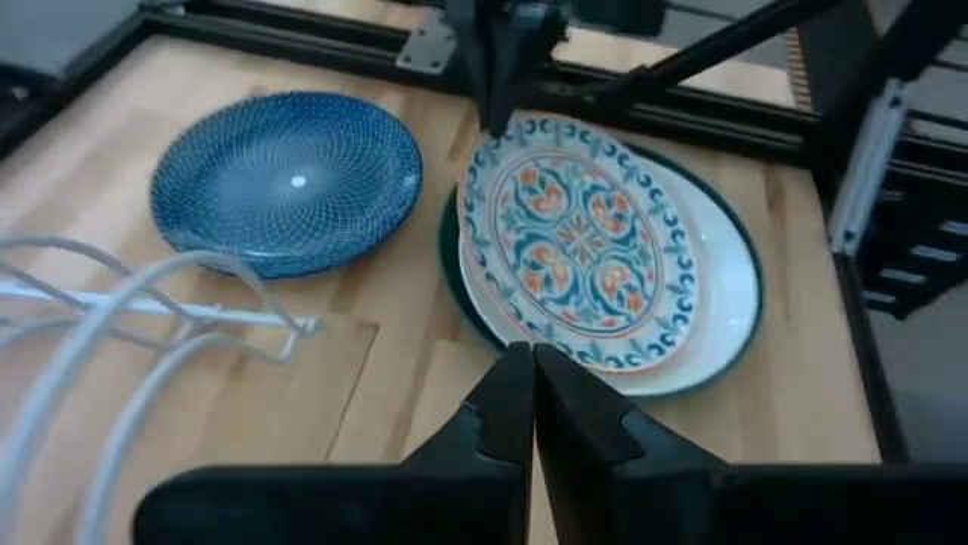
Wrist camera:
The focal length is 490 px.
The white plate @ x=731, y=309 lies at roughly 14.0 inches from the camera.
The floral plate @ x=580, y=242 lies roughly 11.0 inches from the fingertips.
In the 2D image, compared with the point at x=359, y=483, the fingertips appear higher.
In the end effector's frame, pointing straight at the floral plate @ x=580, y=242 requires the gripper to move down.
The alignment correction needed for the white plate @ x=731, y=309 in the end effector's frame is 6.6 inches to the right and 3.5 inches down.
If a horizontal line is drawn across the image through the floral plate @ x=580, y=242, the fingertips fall below it.
